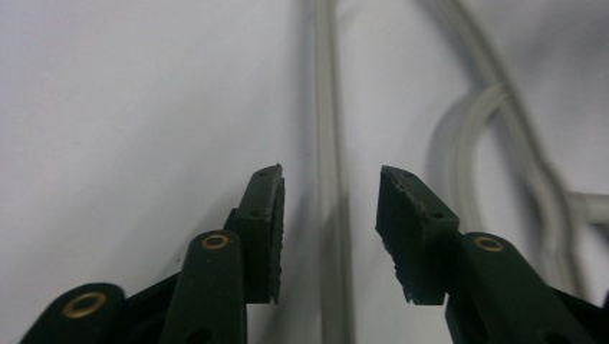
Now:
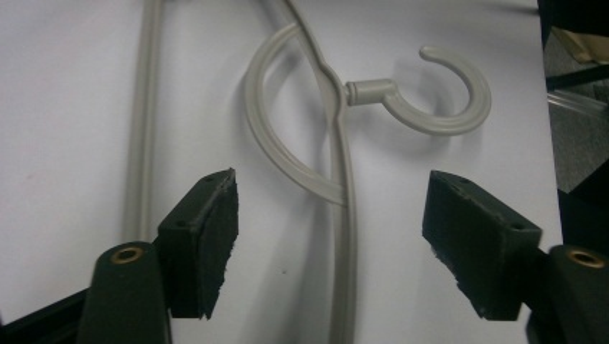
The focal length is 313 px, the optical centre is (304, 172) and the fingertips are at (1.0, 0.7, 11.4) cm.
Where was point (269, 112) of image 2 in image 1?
[475, 183]
